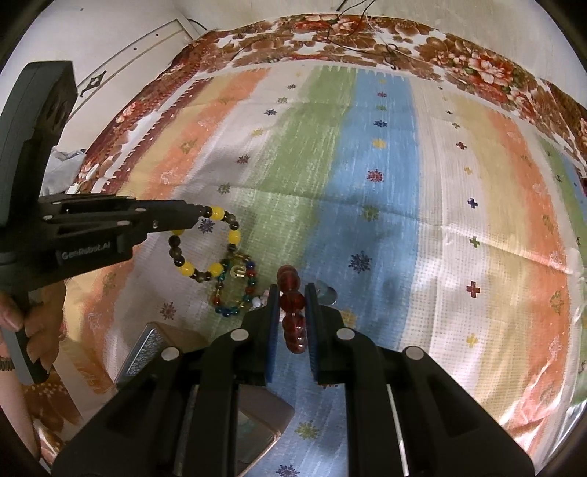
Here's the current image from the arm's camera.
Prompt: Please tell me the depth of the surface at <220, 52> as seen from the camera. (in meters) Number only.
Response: 0.599

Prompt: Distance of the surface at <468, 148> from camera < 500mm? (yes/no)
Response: yes

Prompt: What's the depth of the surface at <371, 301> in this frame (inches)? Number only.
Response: 8.0

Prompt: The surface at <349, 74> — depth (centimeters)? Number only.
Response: 40.1

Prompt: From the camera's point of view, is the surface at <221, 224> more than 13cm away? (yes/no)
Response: yes

